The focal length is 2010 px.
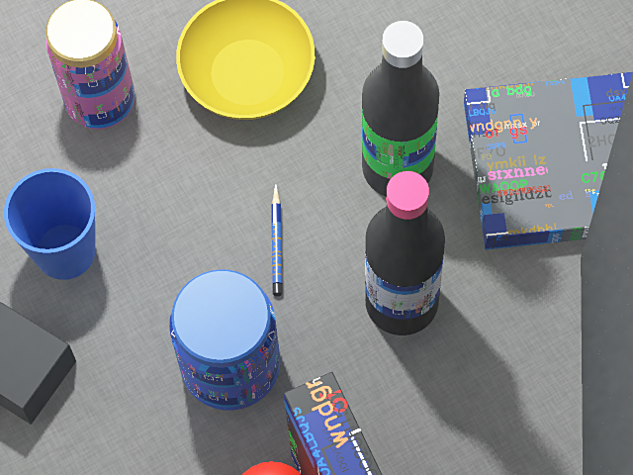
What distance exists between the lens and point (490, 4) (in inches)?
68.35

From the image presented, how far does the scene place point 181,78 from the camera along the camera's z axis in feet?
5.498

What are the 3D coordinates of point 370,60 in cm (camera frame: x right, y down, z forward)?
(4.6, -15.1, 171.9)

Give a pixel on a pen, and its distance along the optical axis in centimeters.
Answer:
[276, 245], 164.9 centimeters

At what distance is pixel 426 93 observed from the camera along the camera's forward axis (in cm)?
152.9

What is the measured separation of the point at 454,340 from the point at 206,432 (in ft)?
0.701

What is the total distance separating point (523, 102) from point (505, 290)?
160 millimetres

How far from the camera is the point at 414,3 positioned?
5.702ft

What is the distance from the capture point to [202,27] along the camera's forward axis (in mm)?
1708

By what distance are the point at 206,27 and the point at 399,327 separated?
0.315 metres

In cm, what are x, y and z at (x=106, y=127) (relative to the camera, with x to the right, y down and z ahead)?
(-17.7, -9.3, 169.2)

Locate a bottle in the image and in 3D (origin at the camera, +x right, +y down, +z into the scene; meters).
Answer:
(404, 258), at (0.065, 0.016, 1.484)

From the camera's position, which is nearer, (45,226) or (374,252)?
(374,252)

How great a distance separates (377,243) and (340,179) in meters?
0.197

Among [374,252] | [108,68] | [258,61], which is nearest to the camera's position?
[374,252]

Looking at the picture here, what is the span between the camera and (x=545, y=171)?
164.7 cm

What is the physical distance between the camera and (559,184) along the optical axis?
1.643 m

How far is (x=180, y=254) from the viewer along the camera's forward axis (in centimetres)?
165.7

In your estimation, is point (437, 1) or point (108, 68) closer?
point (108, 68)
